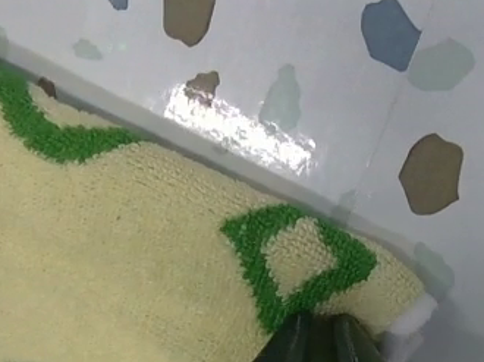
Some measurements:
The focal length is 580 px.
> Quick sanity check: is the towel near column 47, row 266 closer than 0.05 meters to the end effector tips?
no
